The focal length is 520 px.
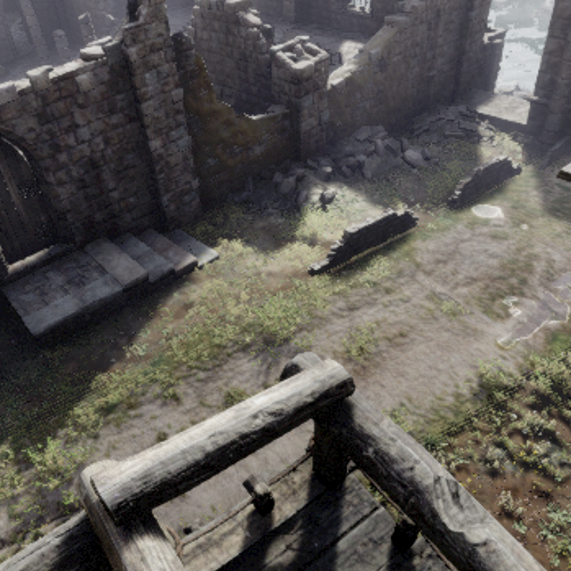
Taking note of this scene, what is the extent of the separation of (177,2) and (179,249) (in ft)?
84.3

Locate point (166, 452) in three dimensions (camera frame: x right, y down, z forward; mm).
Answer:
(-933, 1264, 4047)

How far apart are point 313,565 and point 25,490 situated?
19.8 feet

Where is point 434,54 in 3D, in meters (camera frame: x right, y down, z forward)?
(5.99, -9.49, 21.48)

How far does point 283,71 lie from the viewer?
654 inches

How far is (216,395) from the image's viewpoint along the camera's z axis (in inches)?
439

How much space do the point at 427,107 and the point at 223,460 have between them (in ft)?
71.2

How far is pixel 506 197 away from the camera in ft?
56.9

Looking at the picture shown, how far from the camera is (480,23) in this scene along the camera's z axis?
22.0 meters

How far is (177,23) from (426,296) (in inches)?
986

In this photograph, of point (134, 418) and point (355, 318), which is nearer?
point (134, 418)

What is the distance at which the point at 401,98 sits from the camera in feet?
69.7

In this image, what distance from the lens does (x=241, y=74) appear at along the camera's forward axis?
61.8ft

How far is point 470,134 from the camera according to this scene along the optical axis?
2128 centimetres

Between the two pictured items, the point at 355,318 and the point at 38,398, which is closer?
the point at 38,398

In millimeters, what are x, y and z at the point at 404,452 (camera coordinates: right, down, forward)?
(1035, 1473, 4989)

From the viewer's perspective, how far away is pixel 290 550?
6.60 m

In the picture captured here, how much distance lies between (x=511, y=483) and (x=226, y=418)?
7535 mm

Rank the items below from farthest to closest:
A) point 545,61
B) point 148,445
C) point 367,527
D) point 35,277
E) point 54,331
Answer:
point 545,61, point 35,277, point 54,331, point 148,445, point 367,527

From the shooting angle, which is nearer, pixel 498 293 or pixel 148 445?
pixel 148 445

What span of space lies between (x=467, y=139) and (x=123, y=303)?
15.3 metres

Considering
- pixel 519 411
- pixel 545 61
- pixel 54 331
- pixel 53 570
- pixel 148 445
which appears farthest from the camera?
pixel 545 61

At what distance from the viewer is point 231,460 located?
4.32 m
